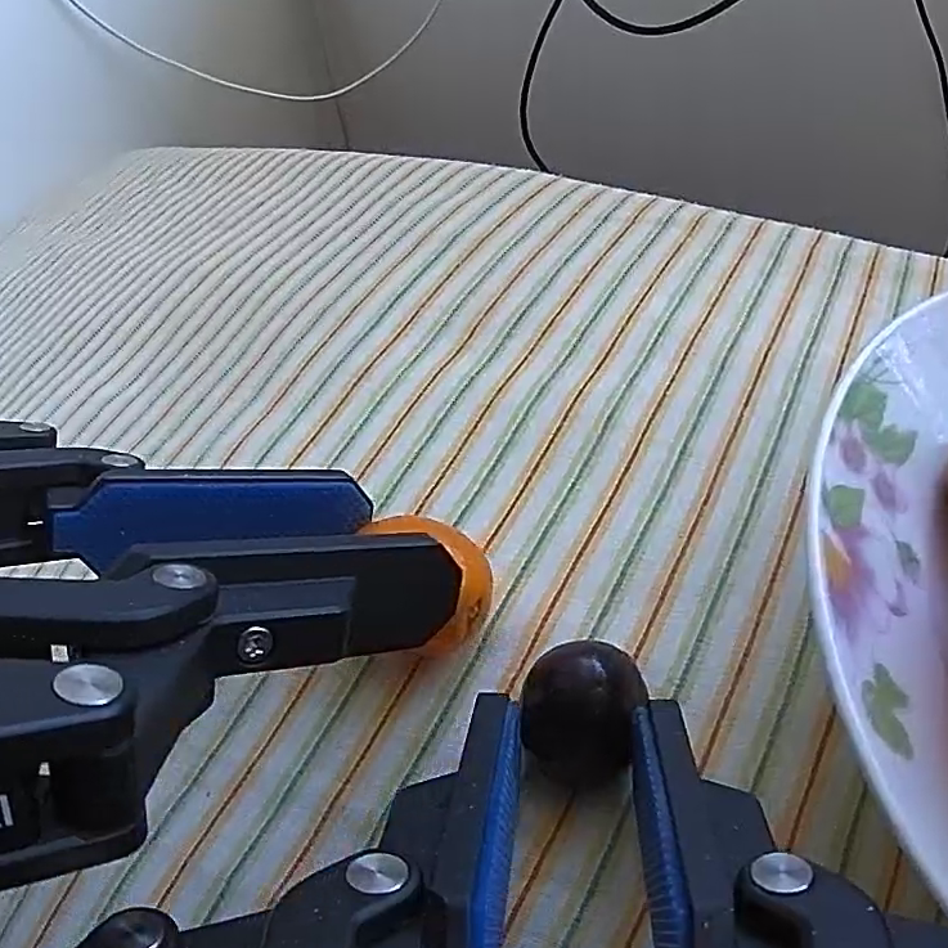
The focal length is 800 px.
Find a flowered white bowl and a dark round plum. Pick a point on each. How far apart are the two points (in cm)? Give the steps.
Flowered white bowl: at (893, 560), depth ≈ 12.3 cm
Dark round plum: at (585, 687), depth ≈ 12.0 cm
Offset across the image ≈ 5.4 cm
Depth offset = 12.3 - 12.0 = 0.3 cm
Distance = √(offset across the image² + depth offset²) = √(5.4² + 0.3²) = 5.4 cm
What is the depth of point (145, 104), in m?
0.372
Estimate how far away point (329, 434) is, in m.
0.188
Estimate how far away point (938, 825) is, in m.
0.089
